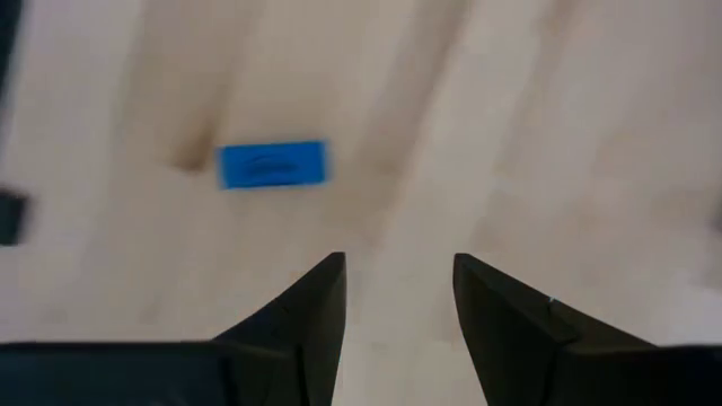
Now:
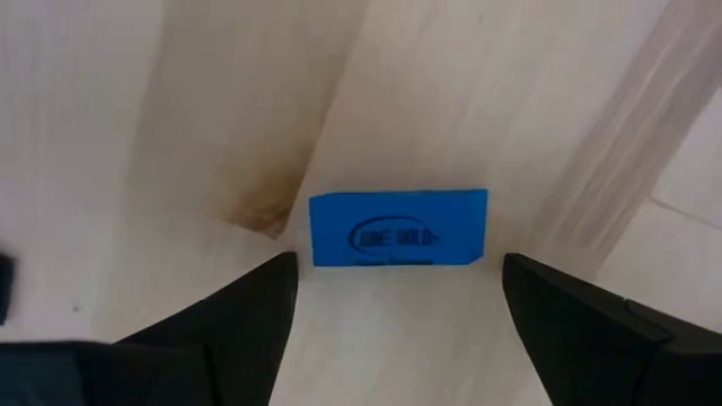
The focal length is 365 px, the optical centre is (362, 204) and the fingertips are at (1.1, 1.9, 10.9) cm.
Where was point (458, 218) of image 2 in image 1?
[307, 157]
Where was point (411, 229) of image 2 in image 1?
[281, 163]
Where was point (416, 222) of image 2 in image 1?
[284, 159]
